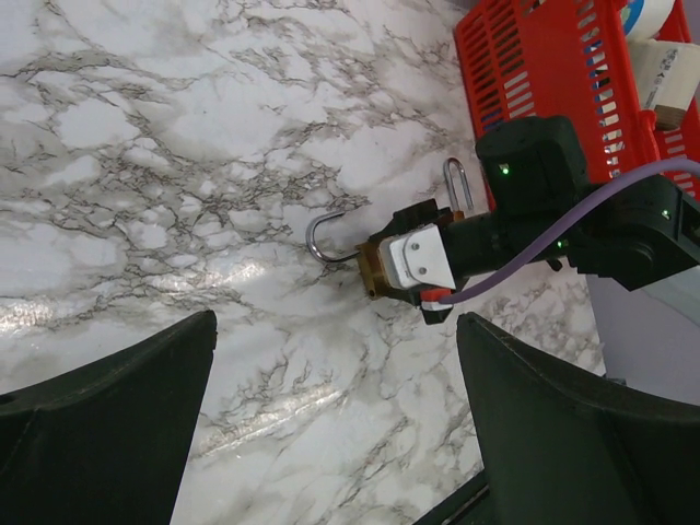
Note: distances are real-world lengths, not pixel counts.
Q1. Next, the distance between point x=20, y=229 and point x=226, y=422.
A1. Approximately 21.9 cm

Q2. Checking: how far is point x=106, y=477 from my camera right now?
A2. Approximately 8.6 cm

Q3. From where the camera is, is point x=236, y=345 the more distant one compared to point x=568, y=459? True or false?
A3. True

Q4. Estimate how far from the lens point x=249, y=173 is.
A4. Approximately 42.3 cm

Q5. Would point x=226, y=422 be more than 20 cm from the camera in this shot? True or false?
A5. True

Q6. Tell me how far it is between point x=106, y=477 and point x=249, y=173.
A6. Approximately 36.7 cm

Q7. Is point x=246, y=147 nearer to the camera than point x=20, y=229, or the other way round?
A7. Point x=20, y=229

